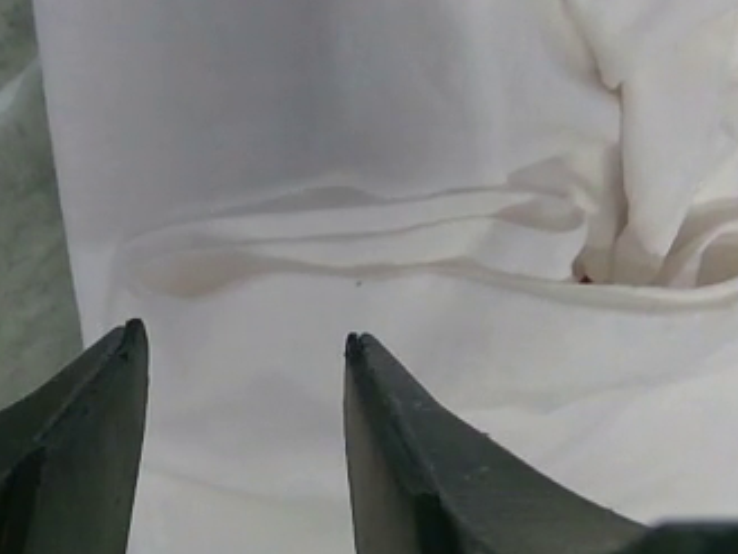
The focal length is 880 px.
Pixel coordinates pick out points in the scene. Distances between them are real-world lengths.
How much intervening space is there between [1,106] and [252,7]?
0.05 m

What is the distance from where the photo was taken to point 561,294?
0.675 feet

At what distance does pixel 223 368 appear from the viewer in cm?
20.8

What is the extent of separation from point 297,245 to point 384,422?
10.1cm

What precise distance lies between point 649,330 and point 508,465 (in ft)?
0.42

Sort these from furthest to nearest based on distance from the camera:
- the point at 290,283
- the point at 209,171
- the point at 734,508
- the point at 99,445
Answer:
the point at 734,508
the point at 290,283
the point at 209,171
the point at 99,445

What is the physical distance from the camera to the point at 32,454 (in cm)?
8.7

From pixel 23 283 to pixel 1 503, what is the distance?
113 millimetres

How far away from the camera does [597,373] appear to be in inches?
8.69

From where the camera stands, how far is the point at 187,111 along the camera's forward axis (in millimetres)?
173

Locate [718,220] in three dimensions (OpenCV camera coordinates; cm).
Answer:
(8.1, -1.3, 21.3)

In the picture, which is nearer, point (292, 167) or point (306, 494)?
point (292, 167)

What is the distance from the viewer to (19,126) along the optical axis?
6.39 inches

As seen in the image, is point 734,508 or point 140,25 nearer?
point 140,25

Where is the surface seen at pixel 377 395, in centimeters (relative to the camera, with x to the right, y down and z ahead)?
(0.1, 1.5, 11.3)

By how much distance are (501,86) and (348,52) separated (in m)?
0.04

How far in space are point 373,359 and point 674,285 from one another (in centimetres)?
10.4

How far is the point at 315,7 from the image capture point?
0.17 metres

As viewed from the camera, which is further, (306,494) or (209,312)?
(306,494)

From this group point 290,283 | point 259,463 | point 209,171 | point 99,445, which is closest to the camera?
point 99,445

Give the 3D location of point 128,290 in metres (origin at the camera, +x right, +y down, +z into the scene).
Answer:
(-0.053, 0.003, 0.188)

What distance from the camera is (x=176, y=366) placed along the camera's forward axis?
200 millimetres

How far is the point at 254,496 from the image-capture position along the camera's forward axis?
0.774ft
